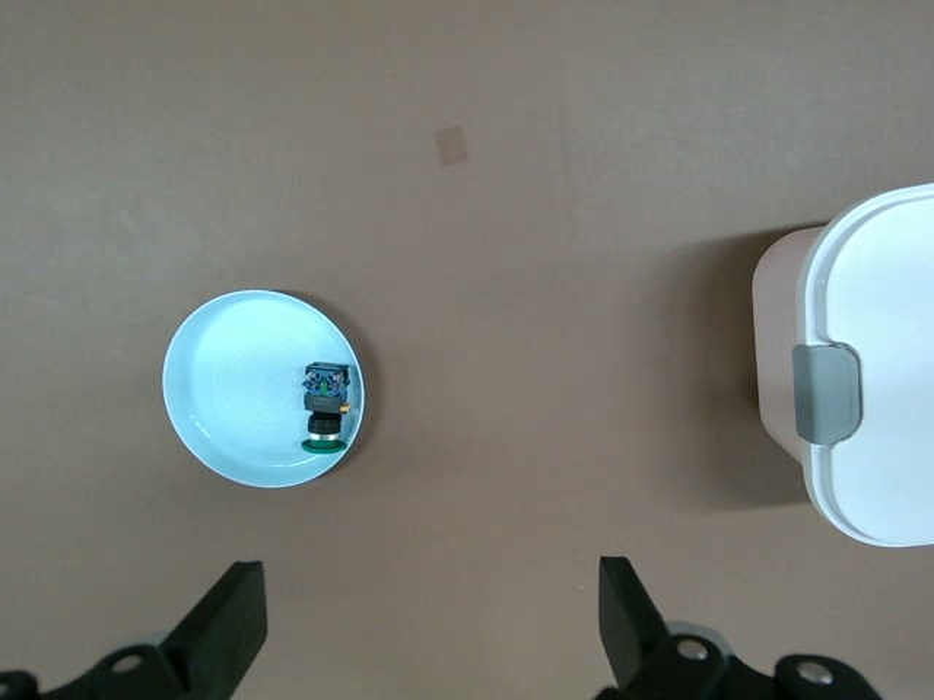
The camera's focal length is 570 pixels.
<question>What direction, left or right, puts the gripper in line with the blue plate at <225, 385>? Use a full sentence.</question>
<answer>The blue plate at <225, 385> is positioned to the gripper's left.</answer>
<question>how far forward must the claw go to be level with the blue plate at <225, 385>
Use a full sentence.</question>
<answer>The fingertips would draw level with the blue plate at <225, 385> after a forward move of 36.8 centimeters.</answer>
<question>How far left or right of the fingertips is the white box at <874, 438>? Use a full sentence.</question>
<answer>The side offset from the fingertips to the white box at <874, 438> works out to 27.0 centimeters to the right.</answer>
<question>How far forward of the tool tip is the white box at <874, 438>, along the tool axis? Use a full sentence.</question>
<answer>Looking down the gripper's axis, the fingertips are behind the white box at <874, 438> by 19.8 centimeters.</answer>
